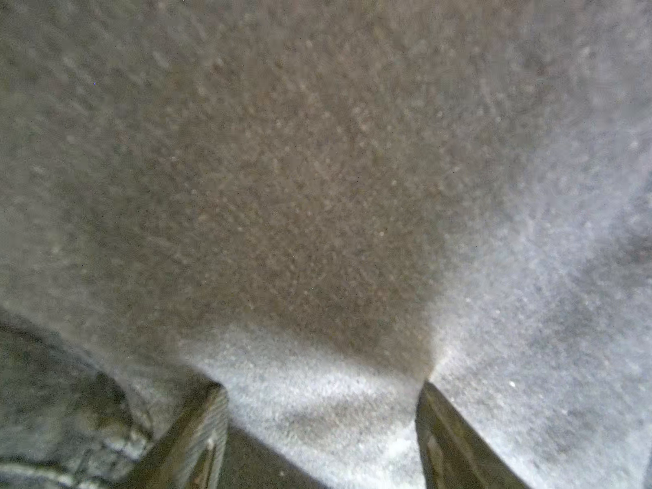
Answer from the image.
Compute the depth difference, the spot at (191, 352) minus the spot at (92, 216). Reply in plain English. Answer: It's 2.1cm deeper.
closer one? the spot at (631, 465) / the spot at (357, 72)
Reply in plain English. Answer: The spot at (357, 72), by the look of it.
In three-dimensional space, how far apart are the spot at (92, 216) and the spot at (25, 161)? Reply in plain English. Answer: Looks like 1.6cm.
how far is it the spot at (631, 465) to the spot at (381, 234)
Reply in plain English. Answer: My estimate is 12.4cm.
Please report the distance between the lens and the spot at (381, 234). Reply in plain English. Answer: The spot at (381, 234) sits about 8.2cm away.
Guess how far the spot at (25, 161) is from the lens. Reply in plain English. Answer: Roughly 5.9cm from the viewpoint.
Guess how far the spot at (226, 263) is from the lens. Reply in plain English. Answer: It's 7.6cm away.
